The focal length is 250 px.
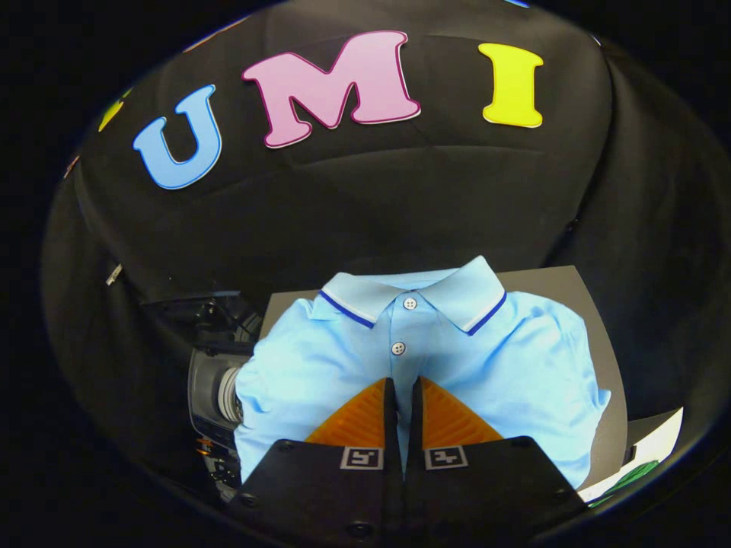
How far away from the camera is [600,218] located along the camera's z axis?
46.6 cm

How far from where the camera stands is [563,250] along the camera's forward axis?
2.176ft

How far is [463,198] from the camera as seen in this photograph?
1.894 ft

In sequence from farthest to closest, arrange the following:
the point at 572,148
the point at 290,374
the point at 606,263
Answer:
1. the point at 606,263
2. the point at 572,148
3. the point at 290,374

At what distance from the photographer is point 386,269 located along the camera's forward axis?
30.95 inches

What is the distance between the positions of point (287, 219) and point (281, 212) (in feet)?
0.093

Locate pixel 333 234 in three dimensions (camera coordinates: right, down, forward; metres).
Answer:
(-0.089, -0.124, 0.680)

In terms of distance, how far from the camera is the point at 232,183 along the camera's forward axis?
21.13 inches

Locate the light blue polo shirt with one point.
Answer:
(498, 358)

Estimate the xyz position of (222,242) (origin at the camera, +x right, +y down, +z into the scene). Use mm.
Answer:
(-442, -113, 672)

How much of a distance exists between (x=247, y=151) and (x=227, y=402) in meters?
0.751

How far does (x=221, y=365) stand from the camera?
562 millimetres

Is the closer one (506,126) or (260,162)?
(506,126)

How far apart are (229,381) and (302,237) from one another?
526 mm

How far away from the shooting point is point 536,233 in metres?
0.642

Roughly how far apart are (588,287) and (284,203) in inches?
38.40

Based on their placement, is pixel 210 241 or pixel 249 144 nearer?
pixel 249 144

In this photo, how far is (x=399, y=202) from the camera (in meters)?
0.602

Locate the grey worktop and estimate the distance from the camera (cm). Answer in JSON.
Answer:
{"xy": [559, 283], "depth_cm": 21.4}
